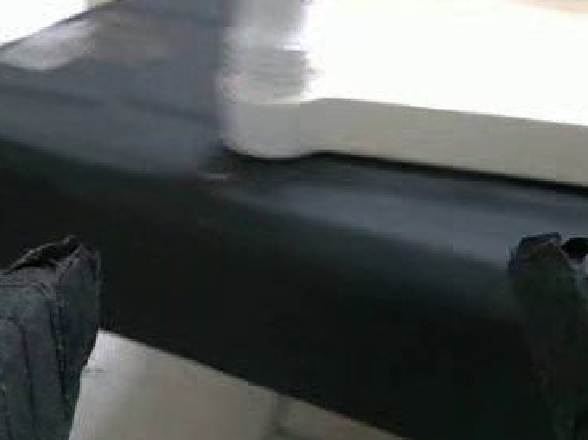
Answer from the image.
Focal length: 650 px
**Find the distance between the surface at (577,362) and the camera.**
Depth: 87 millimeters.

**What's the camera depth reading for the surface at (417,274)?**
I'd estimate 290 millimeters.

**Next, the distance between the surface at (406,284) and the surface at (393,309).**
approx 13 millimeters

**Say how far the surface at (15,365) is from the surface at (417,274).**
Somewhere around 234 millimeters.

